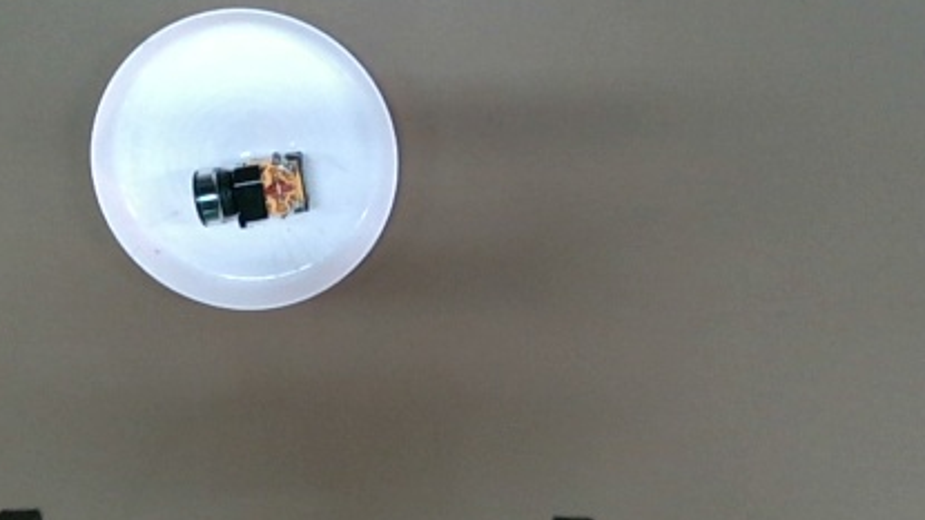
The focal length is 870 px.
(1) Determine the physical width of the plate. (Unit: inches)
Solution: 7.3
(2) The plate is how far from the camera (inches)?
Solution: 20.5
